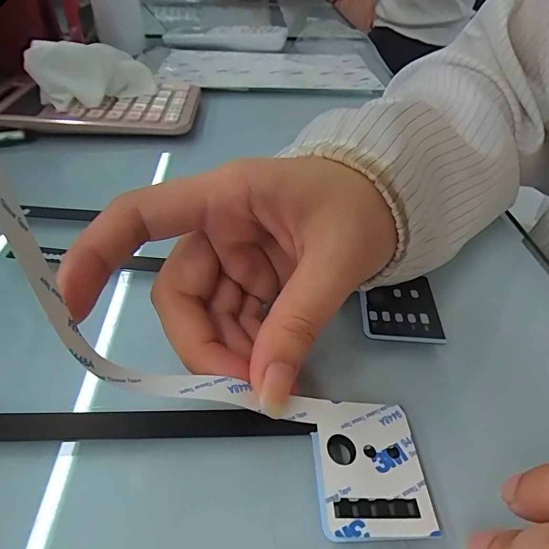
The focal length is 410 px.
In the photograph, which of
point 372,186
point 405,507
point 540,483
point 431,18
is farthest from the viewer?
point 431,18

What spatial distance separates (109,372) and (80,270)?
3.4 cm

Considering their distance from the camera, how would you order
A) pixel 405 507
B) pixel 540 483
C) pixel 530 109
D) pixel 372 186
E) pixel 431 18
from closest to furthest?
pixel 540 483, pixel 405 507, pixel 372 186, pixel 530 109, pixel 431 18

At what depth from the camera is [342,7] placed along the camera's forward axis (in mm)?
1558

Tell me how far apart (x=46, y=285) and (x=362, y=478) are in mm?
117

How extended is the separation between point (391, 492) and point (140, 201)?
12.8 cm

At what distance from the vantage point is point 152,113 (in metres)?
0.337

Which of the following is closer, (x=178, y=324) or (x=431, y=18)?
(x=178, y=324)

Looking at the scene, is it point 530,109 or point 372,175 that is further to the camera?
point 530,109

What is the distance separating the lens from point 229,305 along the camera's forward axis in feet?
0.563

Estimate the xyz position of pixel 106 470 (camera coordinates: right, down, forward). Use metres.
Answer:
(-0.061, 0.072, 0.151)

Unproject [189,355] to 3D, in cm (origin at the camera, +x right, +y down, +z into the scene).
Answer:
(-3.0, 2.9, 14.8)

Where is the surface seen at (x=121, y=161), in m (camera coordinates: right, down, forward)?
(-0.136, -0.100, 0.369)

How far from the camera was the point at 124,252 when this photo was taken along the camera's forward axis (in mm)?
140

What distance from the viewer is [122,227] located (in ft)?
0.451

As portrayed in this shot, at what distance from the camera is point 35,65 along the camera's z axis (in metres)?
0.325

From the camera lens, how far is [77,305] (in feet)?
0.426

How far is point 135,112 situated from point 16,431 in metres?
0.269

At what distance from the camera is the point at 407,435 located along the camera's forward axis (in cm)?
15.1

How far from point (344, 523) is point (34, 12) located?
561 mm

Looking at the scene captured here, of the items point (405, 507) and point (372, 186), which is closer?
point (405, 507)

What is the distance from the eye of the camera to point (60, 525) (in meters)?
0.140

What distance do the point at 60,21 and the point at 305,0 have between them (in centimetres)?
82.2
